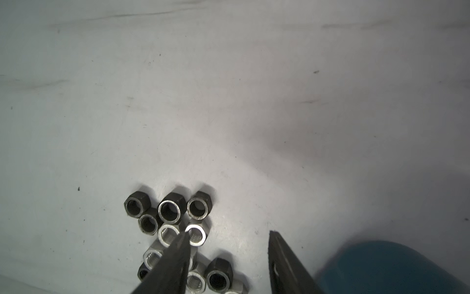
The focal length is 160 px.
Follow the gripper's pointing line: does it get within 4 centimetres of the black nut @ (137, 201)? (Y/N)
N
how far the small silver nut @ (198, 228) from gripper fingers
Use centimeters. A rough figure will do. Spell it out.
seven centimetres
